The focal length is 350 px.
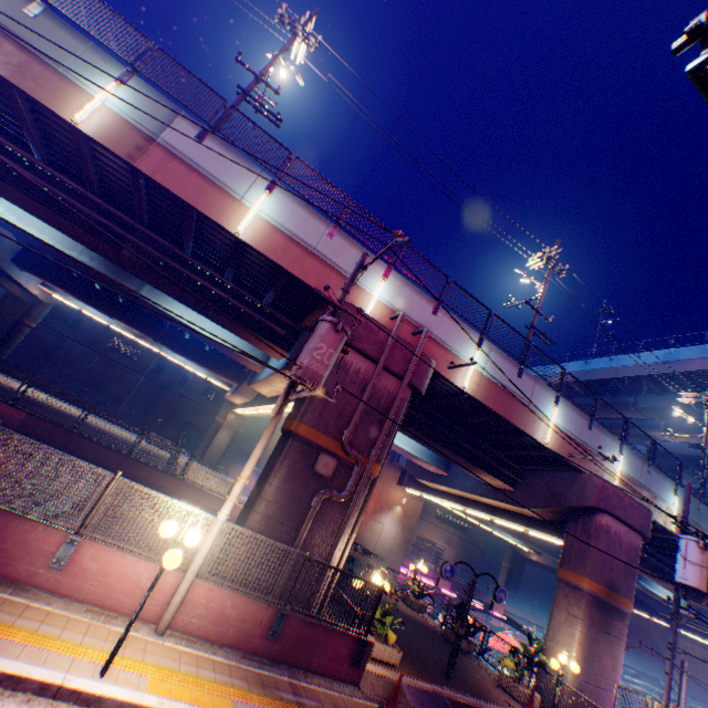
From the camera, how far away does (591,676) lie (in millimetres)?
13766

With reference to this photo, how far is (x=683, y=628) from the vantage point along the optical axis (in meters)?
34.5

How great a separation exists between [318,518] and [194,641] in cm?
395

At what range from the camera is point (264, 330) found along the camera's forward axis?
14688mm

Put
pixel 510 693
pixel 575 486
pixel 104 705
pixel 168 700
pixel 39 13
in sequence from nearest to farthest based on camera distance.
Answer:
pixel 104 705 → pixel 168 700 → pixel 39 13 → pixel 510 693 → pixel 575 486

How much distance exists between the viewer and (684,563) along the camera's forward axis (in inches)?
488

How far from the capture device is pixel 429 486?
88.2 feet

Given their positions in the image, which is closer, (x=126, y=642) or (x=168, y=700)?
(x=168, y=700)

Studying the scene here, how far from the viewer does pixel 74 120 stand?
31.9ft

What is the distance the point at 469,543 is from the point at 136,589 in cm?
6713

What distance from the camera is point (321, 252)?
12.4 metres

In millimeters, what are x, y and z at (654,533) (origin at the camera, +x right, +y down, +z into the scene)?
(17009, 10180, 20047)

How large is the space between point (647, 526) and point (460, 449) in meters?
8.95

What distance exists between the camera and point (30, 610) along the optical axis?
5.94 metres

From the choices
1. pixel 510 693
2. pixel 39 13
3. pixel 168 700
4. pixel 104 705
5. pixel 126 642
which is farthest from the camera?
pixel 510 693

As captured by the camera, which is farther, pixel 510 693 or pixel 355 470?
pixel 510 693

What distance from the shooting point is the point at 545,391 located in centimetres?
1614

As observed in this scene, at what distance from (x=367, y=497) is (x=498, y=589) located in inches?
251

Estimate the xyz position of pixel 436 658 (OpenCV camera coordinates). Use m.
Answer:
(2.99, 11.07, 12.86)

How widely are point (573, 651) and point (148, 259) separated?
22.2 m

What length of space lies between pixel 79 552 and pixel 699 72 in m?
10.5

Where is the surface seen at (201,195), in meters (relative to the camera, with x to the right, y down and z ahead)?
(-4.74, -4.95, 11.03)

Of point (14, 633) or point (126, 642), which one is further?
point (126, 642)
